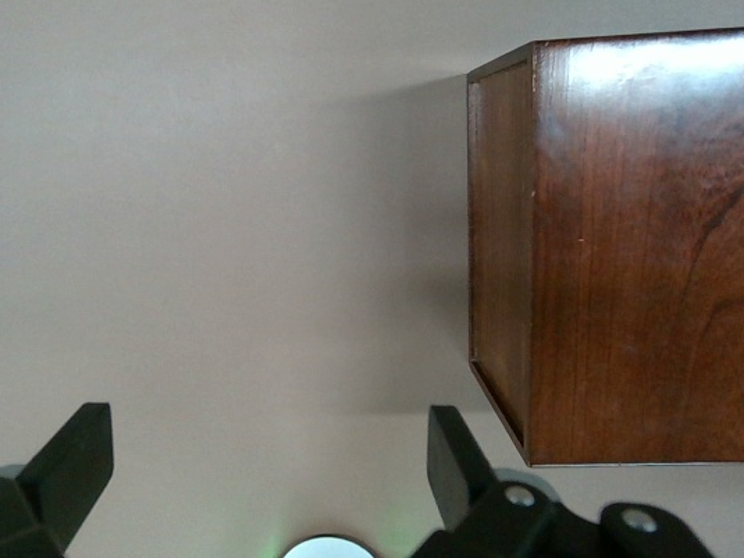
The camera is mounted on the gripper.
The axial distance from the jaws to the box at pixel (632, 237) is 253mm.
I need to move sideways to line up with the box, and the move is 263mm to the right.
